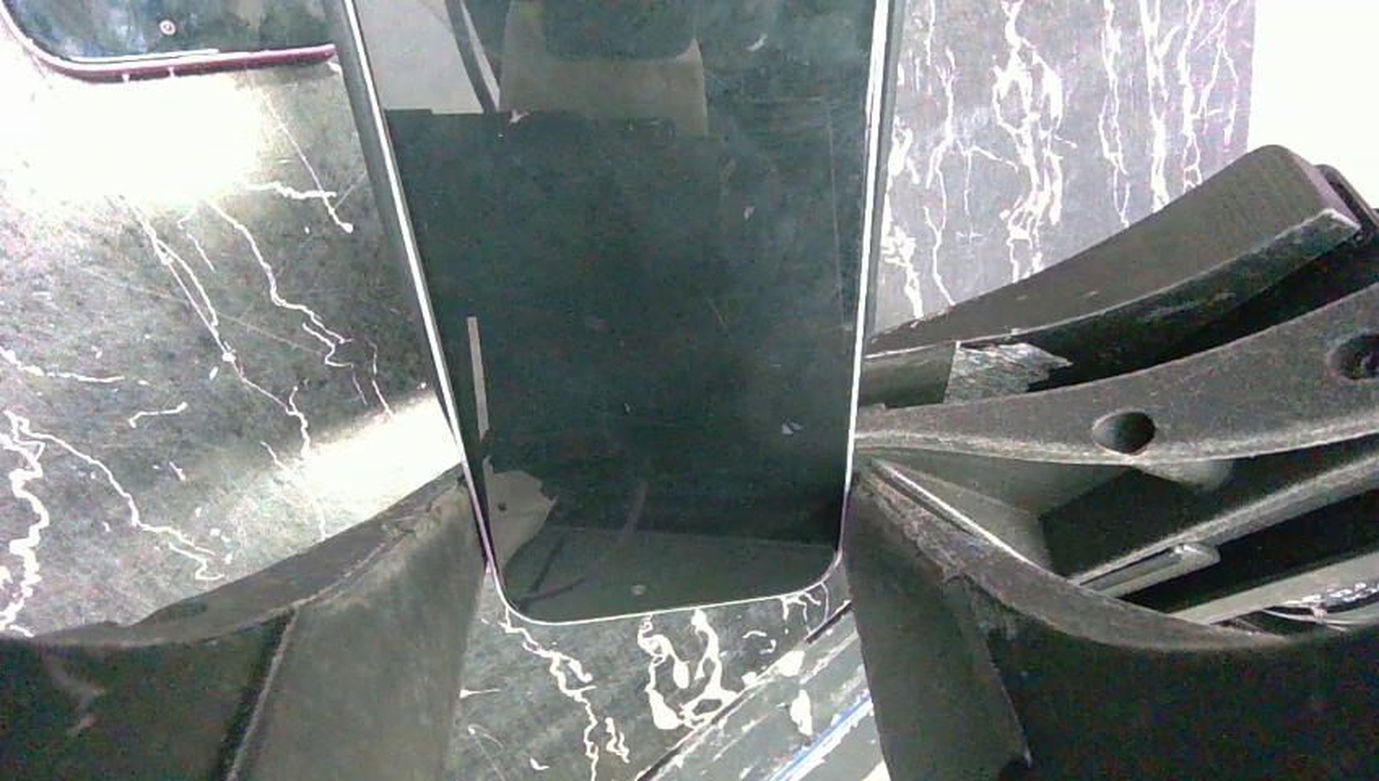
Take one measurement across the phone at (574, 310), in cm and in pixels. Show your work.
Actual size ≈ 7.0 cm
Endpoints: (417, 310), (865, 310)
Size in the image = 865 - 417 = 448 px
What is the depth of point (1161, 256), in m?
0.13
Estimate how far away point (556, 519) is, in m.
0.13
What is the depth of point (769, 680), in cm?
34.2
